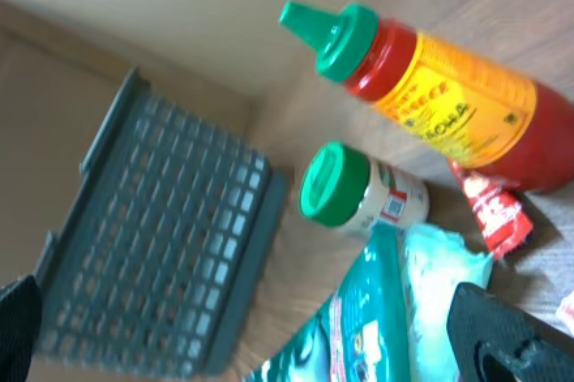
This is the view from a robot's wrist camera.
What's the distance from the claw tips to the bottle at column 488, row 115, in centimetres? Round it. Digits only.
18
